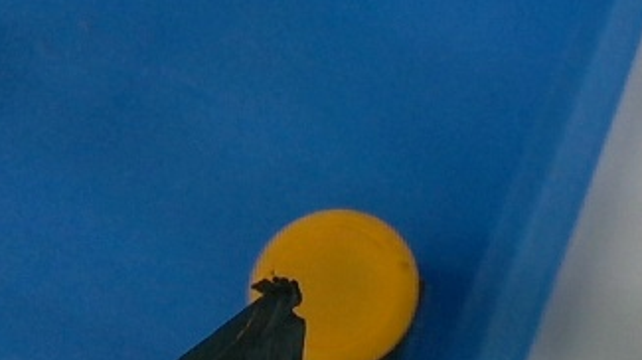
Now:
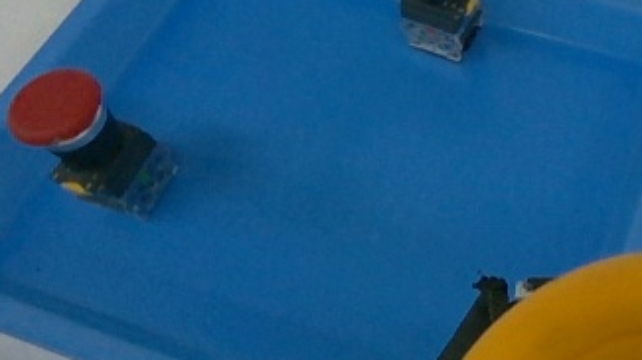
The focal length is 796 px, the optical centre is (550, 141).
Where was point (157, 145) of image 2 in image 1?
out of view
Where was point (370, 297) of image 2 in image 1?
[162, 273]
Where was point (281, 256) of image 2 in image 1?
[35, 205]
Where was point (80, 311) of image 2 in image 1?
out of view
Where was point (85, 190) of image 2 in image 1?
out of view
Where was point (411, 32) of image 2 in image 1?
out of view
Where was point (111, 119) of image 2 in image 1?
out of view
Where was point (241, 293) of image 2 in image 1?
out of view
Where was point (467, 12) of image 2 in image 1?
out of view
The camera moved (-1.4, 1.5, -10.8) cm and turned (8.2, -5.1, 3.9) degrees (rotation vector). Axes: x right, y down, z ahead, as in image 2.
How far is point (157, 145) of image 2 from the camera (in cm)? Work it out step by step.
Match in image 1: out of view, so can't triangulate
Depth ≈ 37.5 cm
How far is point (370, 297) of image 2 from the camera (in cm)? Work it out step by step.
Match in image 1: (162, 273)
Lens distortion: small
Without the rotation = (162, 273) rotated by (-8.2, 5.1, -3.9) degrees = (248, 410)
Parallax in x = 248 − 370 = -122 px
Pixels from centre = 248 − 550 = -302 px
Depth = (focal length × move right − pixels from centre × move ahead) ÷ parallax = (796 × (-1.4) − (-302) × (-10.8)) ÷ (-122) = (-1114.4 − 3261.6) ÷ (-122) = -4376 ÷ (-122) = 35.9 cm
